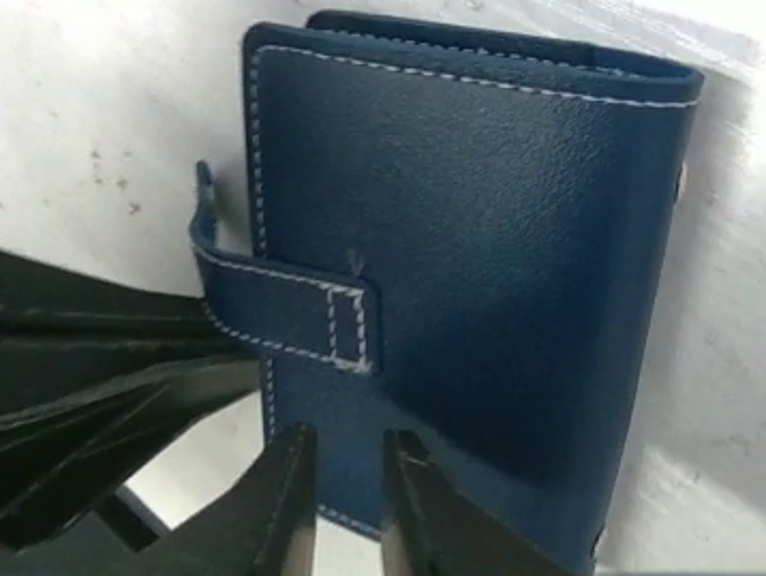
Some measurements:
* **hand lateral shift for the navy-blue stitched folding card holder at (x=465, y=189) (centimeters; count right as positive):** 2
